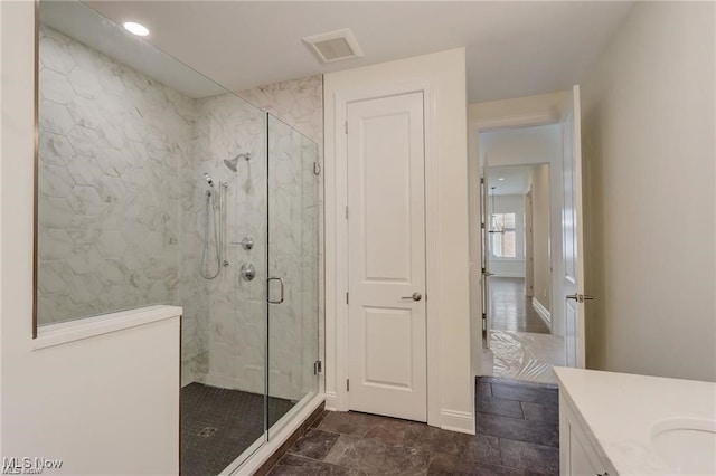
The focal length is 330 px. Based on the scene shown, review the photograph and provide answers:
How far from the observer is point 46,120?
125cm

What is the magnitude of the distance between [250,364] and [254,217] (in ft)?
3.49

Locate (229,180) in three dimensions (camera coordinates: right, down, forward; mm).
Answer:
(-956, -430, 2443)

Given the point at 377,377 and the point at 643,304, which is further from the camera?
the point at 377,377

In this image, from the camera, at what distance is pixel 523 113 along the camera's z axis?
303cm

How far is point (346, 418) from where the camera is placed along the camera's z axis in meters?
2.38

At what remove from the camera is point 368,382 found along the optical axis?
2438 millimetres

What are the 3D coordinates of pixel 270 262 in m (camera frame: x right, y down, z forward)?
(-0.63, 0.17, 2.34)

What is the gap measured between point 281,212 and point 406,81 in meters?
1.32

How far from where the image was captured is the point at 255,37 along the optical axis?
208cm

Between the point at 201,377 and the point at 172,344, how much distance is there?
759 mm

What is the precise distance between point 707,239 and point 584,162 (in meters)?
1.62

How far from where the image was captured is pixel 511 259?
10492 millimetres

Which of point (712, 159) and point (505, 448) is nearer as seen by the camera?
point (712, 159)

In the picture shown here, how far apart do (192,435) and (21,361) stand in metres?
1.01

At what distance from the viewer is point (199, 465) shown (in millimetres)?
1634

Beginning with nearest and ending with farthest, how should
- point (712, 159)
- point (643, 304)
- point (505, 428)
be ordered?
point (712, 159) < point (643, 304) < point (505, 428)

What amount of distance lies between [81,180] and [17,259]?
84 centimetres

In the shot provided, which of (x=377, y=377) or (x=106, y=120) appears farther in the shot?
(x=377, y=377)

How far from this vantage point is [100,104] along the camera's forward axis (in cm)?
179

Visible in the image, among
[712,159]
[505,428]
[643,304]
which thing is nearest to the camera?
[712,159]

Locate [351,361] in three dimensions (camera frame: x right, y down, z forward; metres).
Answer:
(-0.05, 0.94, 2.48)

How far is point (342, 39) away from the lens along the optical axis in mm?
2090
